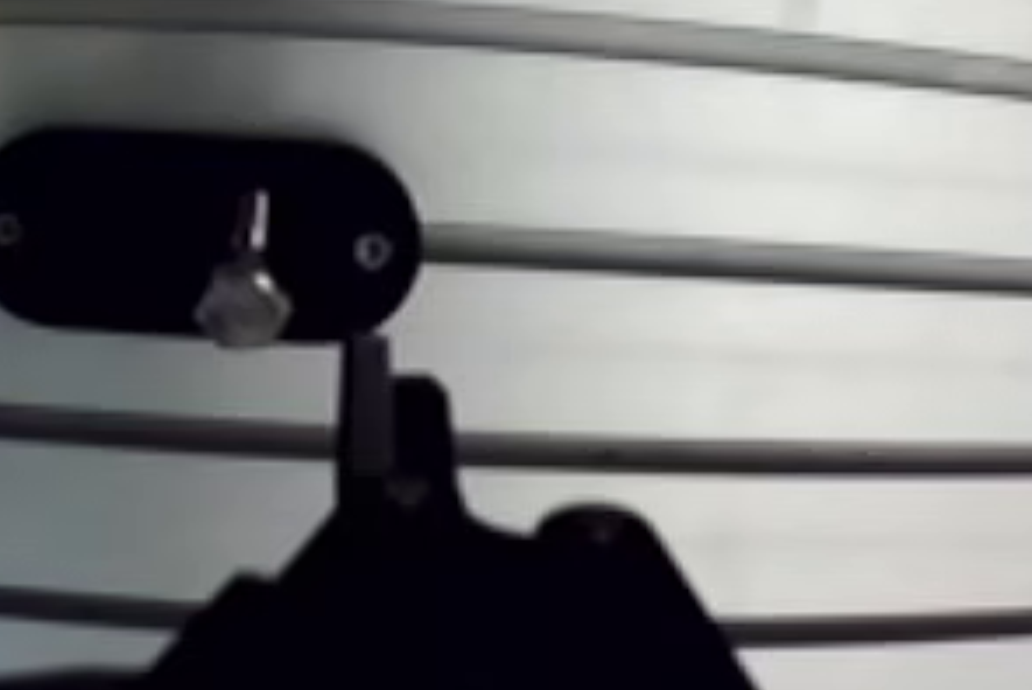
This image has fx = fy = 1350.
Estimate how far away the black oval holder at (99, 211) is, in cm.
29.7
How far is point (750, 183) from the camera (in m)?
0.307
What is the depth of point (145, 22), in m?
0.299
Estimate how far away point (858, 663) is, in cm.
33.8
